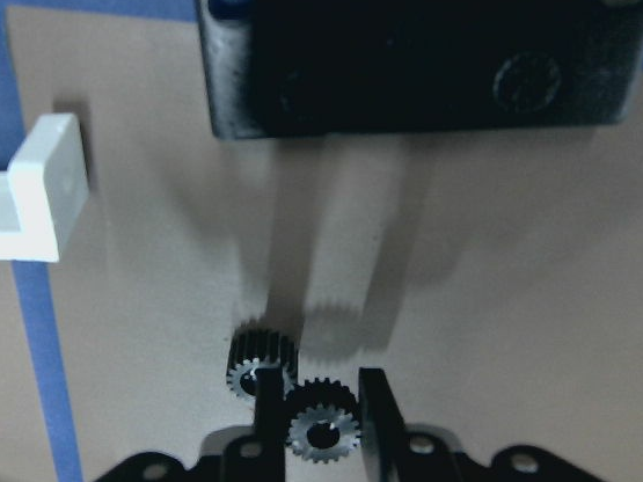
> Is the small black toothed gear located at <256, 350> less than 4cm away from the gripper tips or not? (yes/no)
yes
